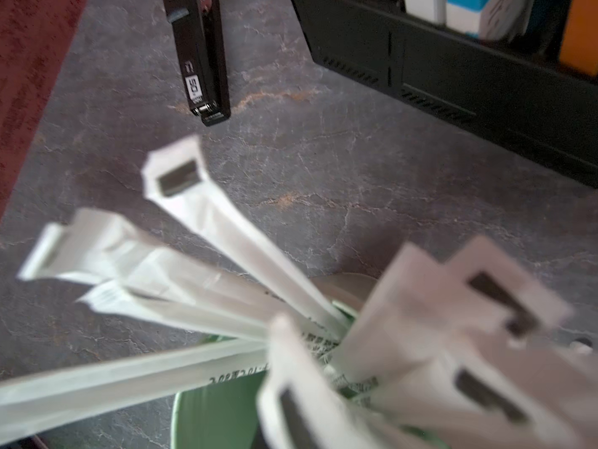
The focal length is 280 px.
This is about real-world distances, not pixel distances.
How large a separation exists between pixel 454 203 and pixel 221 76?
0.258 metres

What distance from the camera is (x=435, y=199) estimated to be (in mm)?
235

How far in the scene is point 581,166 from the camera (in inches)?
7.56

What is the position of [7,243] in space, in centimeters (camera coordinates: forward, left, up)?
(39.0, 40.4, -2.4)

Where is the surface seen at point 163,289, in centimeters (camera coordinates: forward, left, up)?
(6.8, 3.3, -1.5)

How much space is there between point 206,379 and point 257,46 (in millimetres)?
304

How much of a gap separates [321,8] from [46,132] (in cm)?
41.1

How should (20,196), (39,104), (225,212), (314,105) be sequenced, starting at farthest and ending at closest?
(39,104) → (20,196) → (314,105) → (225,212)

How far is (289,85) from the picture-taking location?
28.8cm

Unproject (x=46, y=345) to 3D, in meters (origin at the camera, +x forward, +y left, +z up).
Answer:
(0.347, 0.311, -0.139)

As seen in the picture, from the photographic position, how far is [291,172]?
0.908 ft

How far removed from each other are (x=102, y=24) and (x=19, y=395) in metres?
0.471

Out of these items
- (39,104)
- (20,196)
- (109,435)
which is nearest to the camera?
(109,435)

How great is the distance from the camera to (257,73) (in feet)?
0.987

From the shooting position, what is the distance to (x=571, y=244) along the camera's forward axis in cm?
20.5

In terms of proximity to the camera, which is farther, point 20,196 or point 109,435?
point 20,196

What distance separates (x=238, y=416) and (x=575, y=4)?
24.3cm

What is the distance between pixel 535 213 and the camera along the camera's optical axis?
0.701 feet

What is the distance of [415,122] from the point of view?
247 millimetres

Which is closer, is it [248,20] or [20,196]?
[248,20]

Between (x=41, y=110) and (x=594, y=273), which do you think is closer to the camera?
(x=594, y=273)

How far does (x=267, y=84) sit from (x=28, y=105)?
40.4cm

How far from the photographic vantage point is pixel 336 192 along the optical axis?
26.1 centimetres
